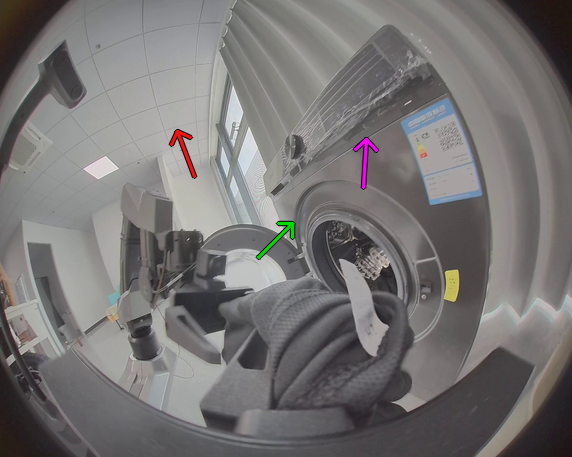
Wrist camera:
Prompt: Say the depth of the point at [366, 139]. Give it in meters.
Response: About 0.19 meters.

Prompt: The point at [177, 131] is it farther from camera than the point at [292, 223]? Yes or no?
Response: Yes.

